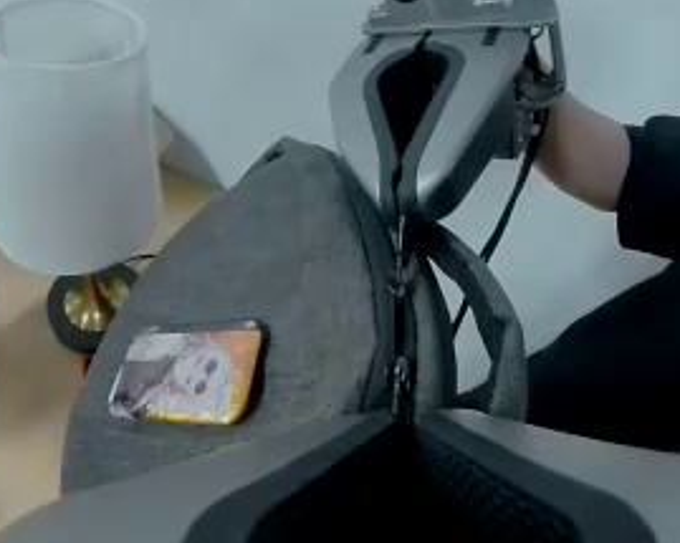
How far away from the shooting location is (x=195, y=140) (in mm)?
615

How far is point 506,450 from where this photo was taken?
0.073 meters

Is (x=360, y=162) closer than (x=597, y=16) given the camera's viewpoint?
Yes

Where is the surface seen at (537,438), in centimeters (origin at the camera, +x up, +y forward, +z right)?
(-3.8, 7.5, 4.2)

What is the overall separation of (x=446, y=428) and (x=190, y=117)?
63.6 centimetres

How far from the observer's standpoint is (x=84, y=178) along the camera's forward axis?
0.788 ft

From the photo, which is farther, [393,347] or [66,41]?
[66,41]

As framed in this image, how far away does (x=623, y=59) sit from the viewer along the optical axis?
0.383 meters

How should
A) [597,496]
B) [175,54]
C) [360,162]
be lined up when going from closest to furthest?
[597,496]
[360,162]
[175,54]

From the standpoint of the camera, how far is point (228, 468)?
8.0 cm

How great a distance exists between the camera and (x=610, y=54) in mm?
384

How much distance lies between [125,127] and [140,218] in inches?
3.14

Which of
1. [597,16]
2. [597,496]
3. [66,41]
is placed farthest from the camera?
[597,16]

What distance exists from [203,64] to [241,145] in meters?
0.142

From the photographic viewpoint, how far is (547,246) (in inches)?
23.62

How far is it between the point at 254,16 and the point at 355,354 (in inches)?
20.61

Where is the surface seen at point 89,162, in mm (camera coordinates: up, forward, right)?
(68, 235, -172)

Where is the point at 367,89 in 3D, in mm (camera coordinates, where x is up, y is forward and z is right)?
(81, 158, 11)

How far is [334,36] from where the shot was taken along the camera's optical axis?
456 mm

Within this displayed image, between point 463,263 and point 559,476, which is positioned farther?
point 463,263

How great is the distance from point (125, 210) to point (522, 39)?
29.0 centimetres

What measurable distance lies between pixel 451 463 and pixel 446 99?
0.404 feet

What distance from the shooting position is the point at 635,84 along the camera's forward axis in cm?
40.1
